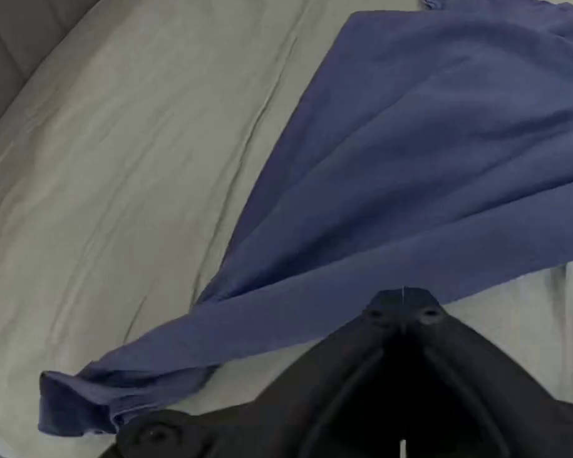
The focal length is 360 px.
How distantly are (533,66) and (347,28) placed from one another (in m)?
0.195

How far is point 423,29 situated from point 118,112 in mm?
346

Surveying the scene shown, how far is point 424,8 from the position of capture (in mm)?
327

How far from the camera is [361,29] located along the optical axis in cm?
31.7

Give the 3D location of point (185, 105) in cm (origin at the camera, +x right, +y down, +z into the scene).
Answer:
(-10.8, -11.7, 34.4)

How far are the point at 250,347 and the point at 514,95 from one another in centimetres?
25.9

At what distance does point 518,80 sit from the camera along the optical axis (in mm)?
229

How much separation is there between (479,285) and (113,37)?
2.020 feet

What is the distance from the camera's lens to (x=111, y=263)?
0.909 feet

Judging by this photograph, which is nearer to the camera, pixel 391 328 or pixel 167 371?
pixel 391 328

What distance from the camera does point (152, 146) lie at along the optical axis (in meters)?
0.328

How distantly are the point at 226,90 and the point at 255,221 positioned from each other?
16.0 centimetres

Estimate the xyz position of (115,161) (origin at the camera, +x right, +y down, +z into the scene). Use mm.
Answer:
(-173, -57, 335)

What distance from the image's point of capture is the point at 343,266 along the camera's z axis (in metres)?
0.199

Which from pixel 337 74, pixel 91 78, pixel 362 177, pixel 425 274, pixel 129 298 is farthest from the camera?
pixel 91 78

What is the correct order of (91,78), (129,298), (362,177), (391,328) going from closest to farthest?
1. (391,328)
2. (362,177)
3. (129,298)
4. (91,78)

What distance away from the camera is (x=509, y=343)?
170 mm

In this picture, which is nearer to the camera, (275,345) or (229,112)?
(275,345)

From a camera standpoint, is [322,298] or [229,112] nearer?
[322,298]

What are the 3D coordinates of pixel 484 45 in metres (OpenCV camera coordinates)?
(0.175, -0.166, 0.257)

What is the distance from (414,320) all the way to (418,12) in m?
0.343

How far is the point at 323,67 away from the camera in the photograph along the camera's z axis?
306mm

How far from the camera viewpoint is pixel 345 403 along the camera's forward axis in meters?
0.074
